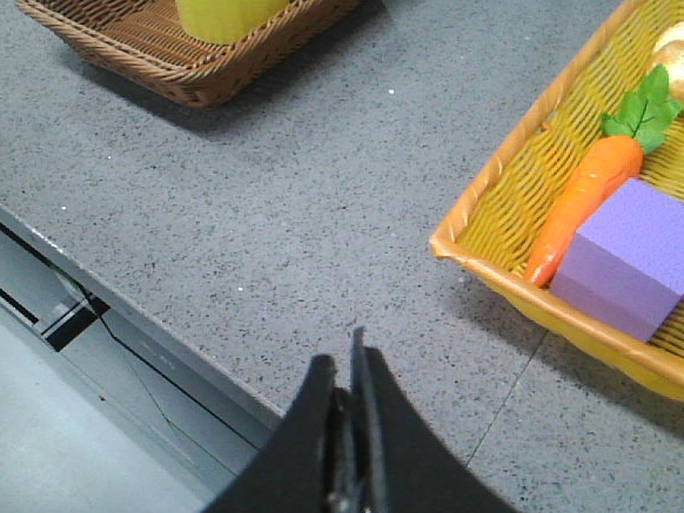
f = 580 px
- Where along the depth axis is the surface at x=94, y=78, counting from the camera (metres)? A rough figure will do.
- approximately 0.54 m
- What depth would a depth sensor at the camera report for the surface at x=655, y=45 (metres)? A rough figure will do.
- approximately 0.47 m
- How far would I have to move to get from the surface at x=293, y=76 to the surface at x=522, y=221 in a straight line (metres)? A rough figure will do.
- approximately 0.27 m
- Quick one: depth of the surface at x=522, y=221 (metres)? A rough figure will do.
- approximately 0.37 m
